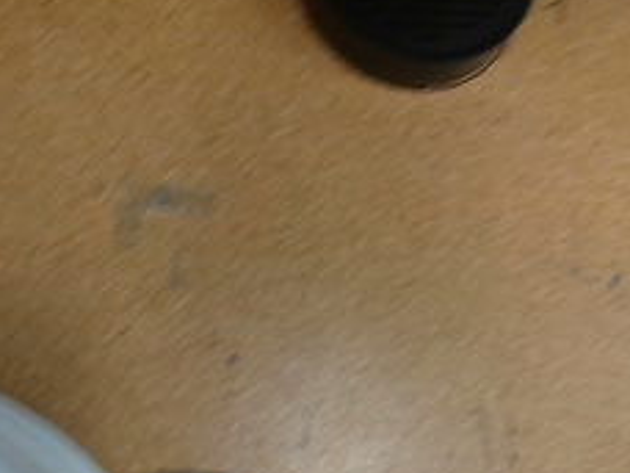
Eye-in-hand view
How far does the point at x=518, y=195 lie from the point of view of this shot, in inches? Estimated at 16.7 inches.
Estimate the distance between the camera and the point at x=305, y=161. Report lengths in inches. The depth is 16.0 inches.
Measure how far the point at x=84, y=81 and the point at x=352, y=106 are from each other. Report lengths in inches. Roughly 5.0 inches.
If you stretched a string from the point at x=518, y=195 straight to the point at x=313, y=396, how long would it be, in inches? Best guess: 5.7 inches.
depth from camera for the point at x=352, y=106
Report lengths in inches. It's 16.5 inches away.
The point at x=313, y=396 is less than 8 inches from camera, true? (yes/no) no
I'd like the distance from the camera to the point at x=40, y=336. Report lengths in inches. It's roughly 14.4 inches from the lens.
